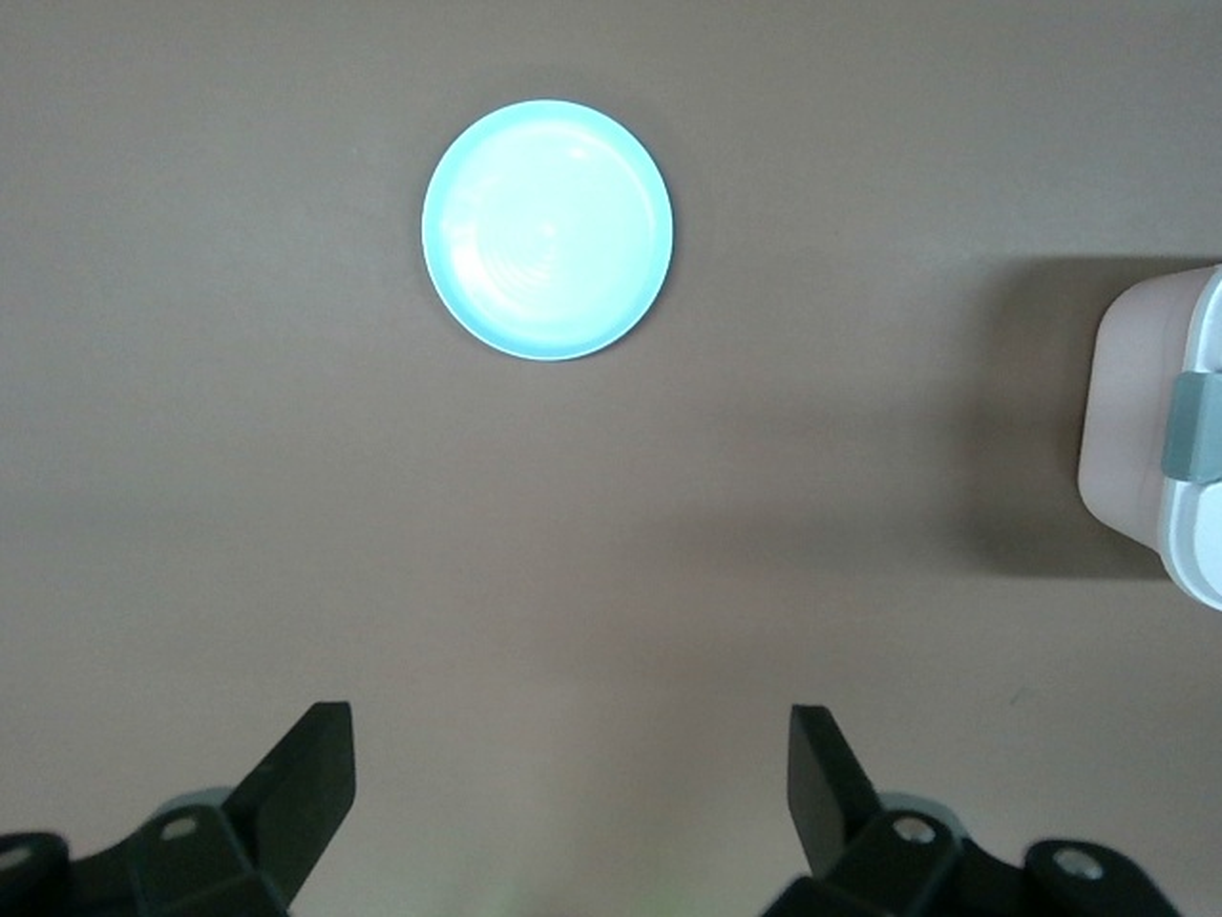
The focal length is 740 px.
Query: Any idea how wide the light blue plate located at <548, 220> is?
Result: ~183 mm
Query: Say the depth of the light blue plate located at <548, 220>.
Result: ~555 mm
